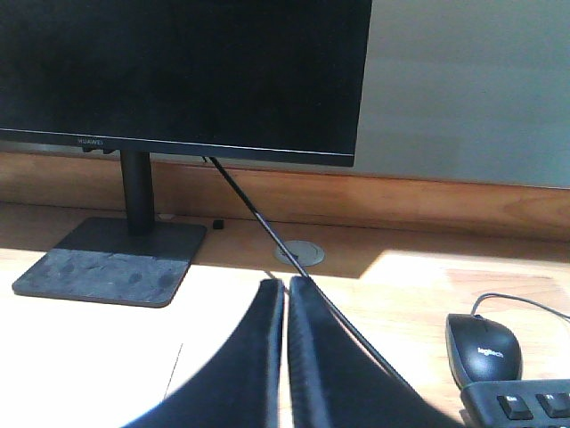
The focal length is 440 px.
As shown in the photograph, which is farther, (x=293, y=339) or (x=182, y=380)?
(x=182, y=380)

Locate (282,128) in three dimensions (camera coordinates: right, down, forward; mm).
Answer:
(-3, -69, 431)

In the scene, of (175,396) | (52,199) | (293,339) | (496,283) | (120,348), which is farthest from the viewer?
(52,199)

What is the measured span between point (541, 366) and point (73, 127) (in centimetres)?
51.1

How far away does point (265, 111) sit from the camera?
42.9cm

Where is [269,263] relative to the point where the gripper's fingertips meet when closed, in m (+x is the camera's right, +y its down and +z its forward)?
(-0.021, 0.051, 0.431)

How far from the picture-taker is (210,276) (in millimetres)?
516

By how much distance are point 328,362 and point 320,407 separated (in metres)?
0.014

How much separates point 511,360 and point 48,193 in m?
0.633

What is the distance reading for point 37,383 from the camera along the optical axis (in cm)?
35.5

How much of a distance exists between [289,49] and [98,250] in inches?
13.36

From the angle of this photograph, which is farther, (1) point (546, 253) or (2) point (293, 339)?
(1) point (546, 253)

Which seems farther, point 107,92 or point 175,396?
point 107,92

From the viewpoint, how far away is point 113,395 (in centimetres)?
34.7

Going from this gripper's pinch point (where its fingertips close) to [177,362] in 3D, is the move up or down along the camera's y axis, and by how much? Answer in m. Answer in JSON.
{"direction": "down", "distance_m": 0.113}

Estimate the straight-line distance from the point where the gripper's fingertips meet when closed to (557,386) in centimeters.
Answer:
31.2

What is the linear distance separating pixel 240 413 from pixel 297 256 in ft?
1.674

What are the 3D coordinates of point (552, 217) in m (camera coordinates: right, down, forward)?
(0.380, 0.026, 0.633)

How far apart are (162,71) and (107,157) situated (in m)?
0.258

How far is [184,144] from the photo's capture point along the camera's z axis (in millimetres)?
448

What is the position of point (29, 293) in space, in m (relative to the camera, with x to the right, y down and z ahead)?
(-0.271, 0.100, 0.466)

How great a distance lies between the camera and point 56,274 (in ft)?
1.622

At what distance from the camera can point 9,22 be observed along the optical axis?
424 millimetres

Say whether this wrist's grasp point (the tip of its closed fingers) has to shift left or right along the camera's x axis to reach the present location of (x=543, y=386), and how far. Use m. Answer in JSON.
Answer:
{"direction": "right", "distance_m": 0.193}

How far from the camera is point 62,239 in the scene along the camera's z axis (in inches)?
22.58

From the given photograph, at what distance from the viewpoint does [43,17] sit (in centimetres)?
42.0

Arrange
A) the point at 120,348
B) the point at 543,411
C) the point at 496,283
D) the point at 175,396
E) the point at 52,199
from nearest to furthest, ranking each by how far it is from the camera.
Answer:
the point at 175,396 → the point at 543,411 → the point at 120,348 → the point at 496,283 → the point at 52,199
